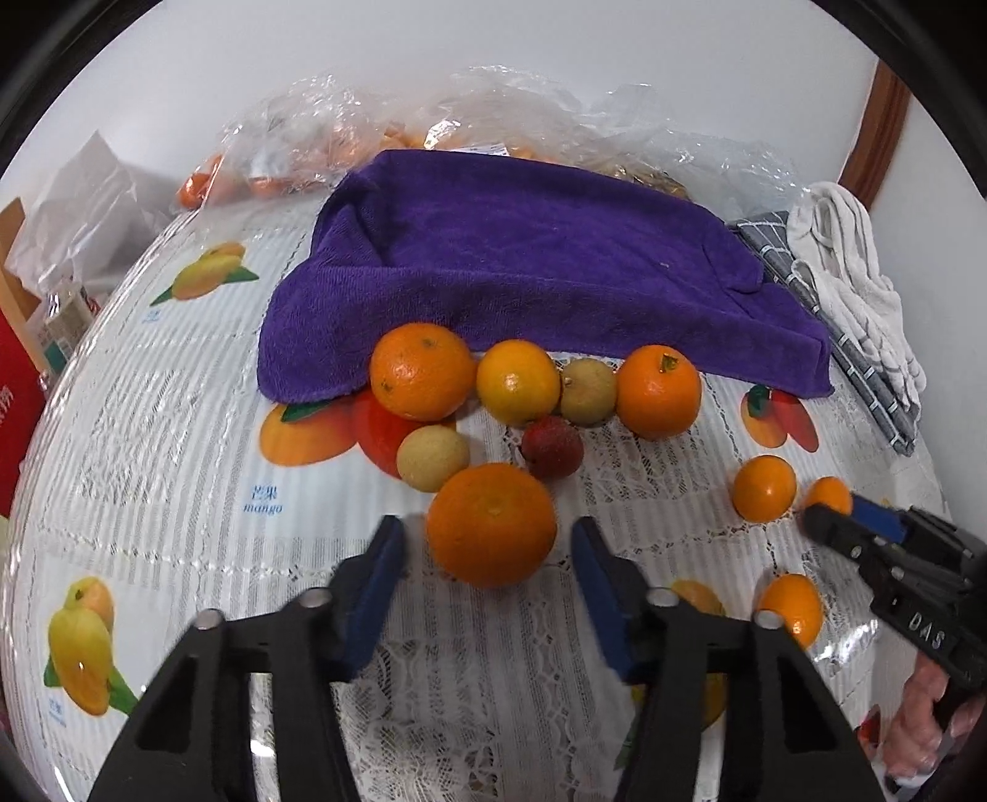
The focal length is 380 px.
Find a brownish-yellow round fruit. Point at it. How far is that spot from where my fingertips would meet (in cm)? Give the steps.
Where the fingertips would meet: at (487, 527), depth ≈ 13.1 cm
Brownish-yellow round fruit: at (433, 455), depth ≈ 12.6 cm
Ahead = object depth − fingertip depth = 12.6 − 13.1 = -0.5 cm
Right of the fingertips ≈ -1.8 cm
Down from the fingertips ≈ -2.6 cm
Straight-line distance = √(ahead² + right² + down²) = √((-0.5)² + (-1.8)² + (-2.6)²) = 3.2 cm
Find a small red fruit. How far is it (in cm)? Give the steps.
Pixel: (549, 443)
Edge pixels: (541, 418), (562, 477)
Size in the image = √((562 − 541)² + (477 − 418)²) = 63 px
Physical size ≈ 2.3 cm
Distance from the camera = focal length × physical size ÷ size in the image = 380 × 2.3 ÷ 63 = 13.9 cm
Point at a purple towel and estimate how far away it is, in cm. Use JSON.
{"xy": [495, 248], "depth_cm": 22.6}
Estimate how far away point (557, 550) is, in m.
0.130
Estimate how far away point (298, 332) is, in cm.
14.0
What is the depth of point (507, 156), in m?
0.290
